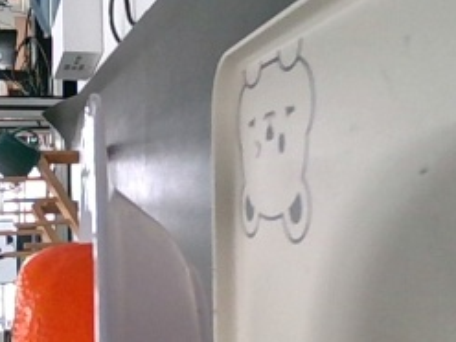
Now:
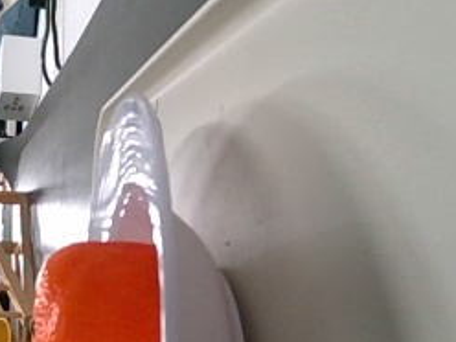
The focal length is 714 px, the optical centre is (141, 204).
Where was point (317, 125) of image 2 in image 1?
out of view
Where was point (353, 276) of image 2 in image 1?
out of view
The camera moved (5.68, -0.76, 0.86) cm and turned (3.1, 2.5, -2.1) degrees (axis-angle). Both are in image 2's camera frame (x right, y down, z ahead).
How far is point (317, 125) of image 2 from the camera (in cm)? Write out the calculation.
Same point in image 1: out of view, so can't triangulate
Estimated depth ≈ 18.1 cm
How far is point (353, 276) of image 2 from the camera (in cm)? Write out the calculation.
Same point in image 1: out of view, so can't triangulate
Estimated depth ≈ 16.0 cm
